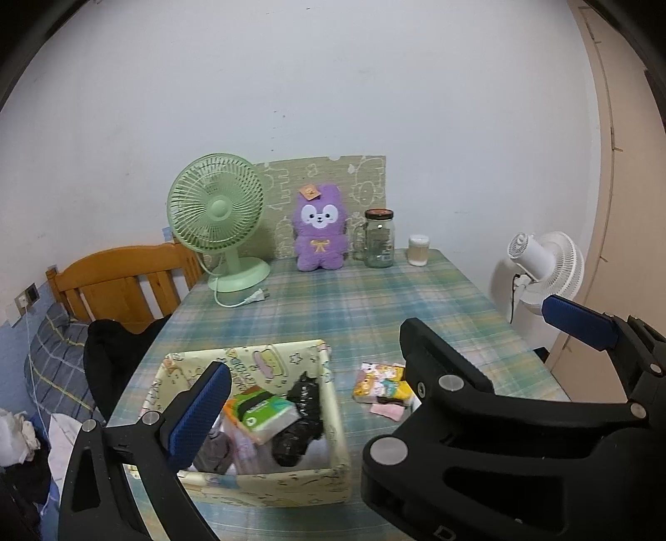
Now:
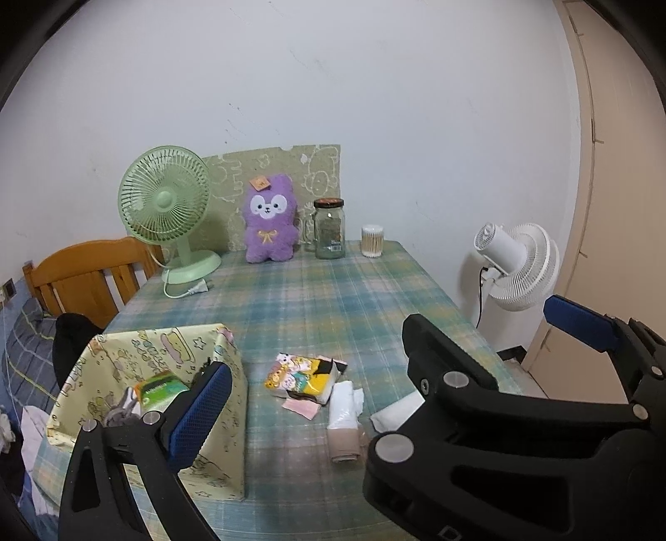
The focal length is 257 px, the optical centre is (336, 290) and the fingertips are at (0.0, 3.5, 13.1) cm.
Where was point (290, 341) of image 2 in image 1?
[363, 350]
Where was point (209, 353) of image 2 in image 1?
[306, 368]
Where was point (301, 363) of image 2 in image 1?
[386, 371]
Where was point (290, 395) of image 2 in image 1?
[379, 400]
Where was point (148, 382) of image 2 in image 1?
[242, 400]
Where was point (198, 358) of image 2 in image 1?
[292, 373]
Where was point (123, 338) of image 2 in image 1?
[205, 356]
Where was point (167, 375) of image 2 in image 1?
[260, 391]
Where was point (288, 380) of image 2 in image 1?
[378, 387]
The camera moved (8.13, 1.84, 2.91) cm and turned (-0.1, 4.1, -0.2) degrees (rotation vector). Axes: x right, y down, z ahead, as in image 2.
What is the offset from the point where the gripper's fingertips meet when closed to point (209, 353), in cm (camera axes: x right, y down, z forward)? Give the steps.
In image 1: (306, 368)
Lens distortion: too large to triangulate
Depth by eye ≈ 24.8 cm
Right of the camera ≈ -13.7 cm
Down from the camera ≈ 6.8 cm
Offset = (right, down, depth) - fingertips = (-13.7, 6.8, 24.8) - (0.0, 3.5, 13.1) = (-13.7, 3.3, 11.7) cm
Between the fingers? no
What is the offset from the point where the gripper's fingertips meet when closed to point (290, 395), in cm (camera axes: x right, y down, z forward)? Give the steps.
In image 1: (379, 400)
Lens distortion: too large to triangulate
Depth by eye ≈ 26.4 cm
Right of the camera ≈ -5.0 cm
Down from the camera ≈ 11.5 cm
Offset = (right, down, depth) - fingertips = (-5.0, 11.5, 26.4) - (0.0, 3.5, 13.1) = (-5.0, 8.0, 13.3) cm
Between the fingers? no
